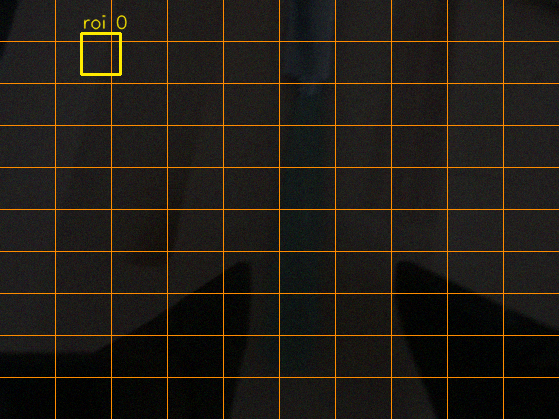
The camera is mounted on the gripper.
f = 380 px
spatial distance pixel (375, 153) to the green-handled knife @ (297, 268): 50 mm
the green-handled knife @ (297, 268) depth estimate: 131 mm
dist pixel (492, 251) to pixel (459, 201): 20 mm
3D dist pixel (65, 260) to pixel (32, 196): 30 mm
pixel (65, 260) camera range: 140 mm
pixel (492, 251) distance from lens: 127 mm
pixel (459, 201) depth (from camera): 131 mm
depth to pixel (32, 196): 146 mm
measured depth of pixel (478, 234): 128 mm
